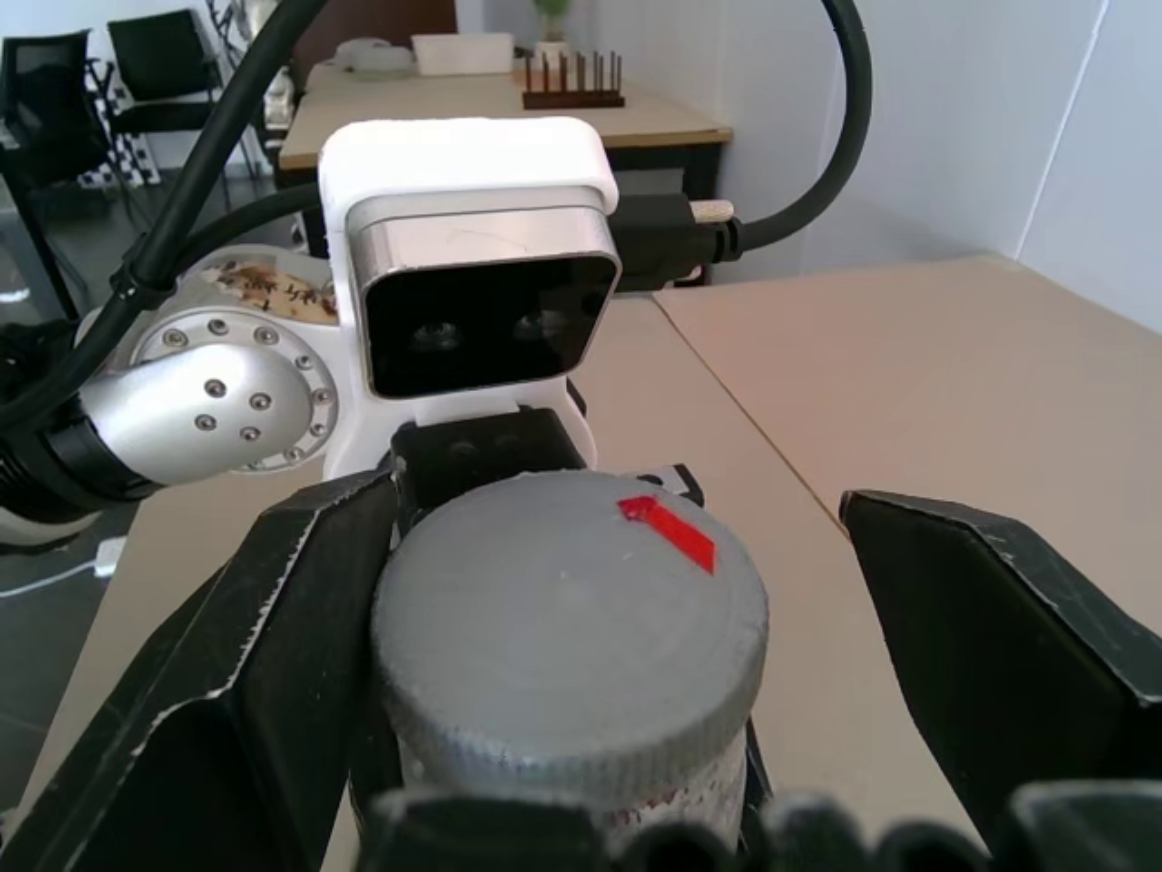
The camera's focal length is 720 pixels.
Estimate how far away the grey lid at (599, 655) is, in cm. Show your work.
True size ≈ 4.5 cm
Endpoints: (371, 620), (762, 680)
Size in pixels = √((762 − 371)² + (680 − 620)²) = 396 px
Distance from the camera = focal length × true size / size in pixels = 720 × 4.5 / 396 = 8.2 cm
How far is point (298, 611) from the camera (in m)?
0.066
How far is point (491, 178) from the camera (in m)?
0.111
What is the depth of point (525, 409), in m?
0.155
